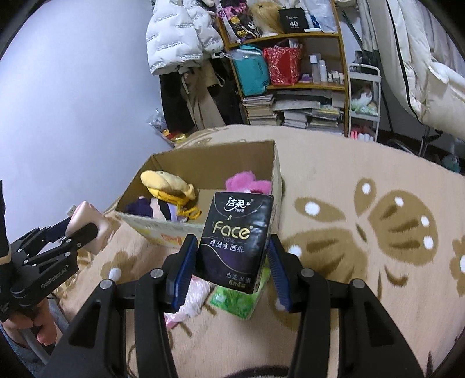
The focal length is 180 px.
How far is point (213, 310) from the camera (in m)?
0.214
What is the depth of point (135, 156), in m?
1.187
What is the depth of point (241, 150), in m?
0.275
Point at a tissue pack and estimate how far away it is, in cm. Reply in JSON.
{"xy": [237, 241], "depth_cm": 10.7}
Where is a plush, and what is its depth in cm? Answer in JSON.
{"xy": [84, 215], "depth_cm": 15.0}
